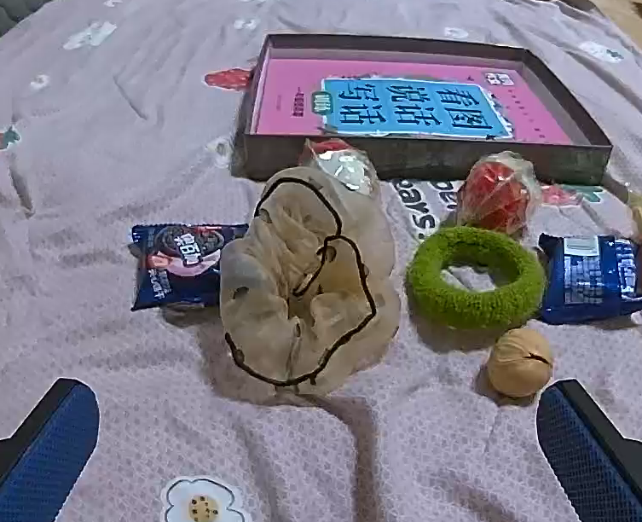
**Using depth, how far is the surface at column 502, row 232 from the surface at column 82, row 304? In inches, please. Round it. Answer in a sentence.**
The distance separating the surface at column 502, row 232 and the surface at column 82, row 304 is roughly 10 in.

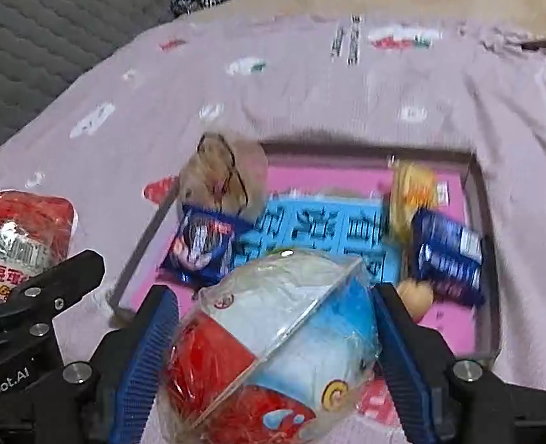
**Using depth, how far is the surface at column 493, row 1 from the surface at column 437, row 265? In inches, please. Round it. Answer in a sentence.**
The distance separating the surface at column 493, row 1 and the surface at column 437, row 265 is roughly 38 in.

